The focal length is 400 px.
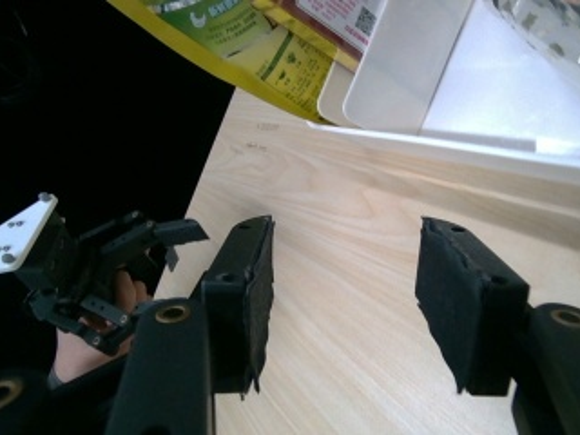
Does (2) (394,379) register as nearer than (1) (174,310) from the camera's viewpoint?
No

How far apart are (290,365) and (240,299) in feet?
0.776

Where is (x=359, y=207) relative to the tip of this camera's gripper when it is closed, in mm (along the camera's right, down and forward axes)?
(35, -14, 165)

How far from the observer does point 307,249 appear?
31.2 centimetres

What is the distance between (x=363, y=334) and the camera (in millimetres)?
241

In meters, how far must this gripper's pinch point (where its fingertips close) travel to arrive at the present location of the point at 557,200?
0.122

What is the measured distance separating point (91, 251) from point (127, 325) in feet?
0.259

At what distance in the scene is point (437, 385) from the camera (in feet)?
0.631

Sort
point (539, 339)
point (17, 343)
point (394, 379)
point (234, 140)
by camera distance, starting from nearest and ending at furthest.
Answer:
point (539, 339) → point (394, 379) → point (234, 140) → point (17, 343)

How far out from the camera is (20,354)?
3.446ft

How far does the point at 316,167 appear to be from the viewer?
33.4cm

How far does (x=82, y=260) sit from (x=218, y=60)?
21.5 cm

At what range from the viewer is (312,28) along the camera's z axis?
0.650ft

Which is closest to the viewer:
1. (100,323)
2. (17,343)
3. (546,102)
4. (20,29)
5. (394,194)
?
(546,102)

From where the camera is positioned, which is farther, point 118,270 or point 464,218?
point 118,270

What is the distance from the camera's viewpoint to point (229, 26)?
20.5 centimetres

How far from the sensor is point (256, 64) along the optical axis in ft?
0.720

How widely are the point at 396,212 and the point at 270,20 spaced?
0.134 m

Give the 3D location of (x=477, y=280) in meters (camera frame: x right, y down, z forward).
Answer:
(0.034, 0.011, 0.069)

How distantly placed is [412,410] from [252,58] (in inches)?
8.08

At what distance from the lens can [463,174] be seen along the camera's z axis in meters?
0.215

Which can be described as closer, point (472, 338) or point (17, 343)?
point (472, 338)

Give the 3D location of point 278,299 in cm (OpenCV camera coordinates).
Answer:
(-0.9, 6.8, 32.4)

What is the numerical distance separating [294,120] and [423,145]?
21.7 cm

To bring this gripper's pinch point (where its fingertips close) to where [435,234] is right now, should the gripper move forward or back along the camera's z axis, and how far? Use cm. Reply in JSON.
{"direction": "back", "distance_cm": 2.1}

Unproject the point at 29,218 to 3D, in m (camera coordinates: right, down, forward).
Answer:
(-0.191, 0.001, 0.298)

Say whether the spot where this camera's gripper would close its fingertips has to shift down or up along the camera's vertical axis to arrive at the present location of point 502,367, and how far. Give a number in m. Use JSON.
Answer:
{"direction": "down", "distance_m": 0.021}
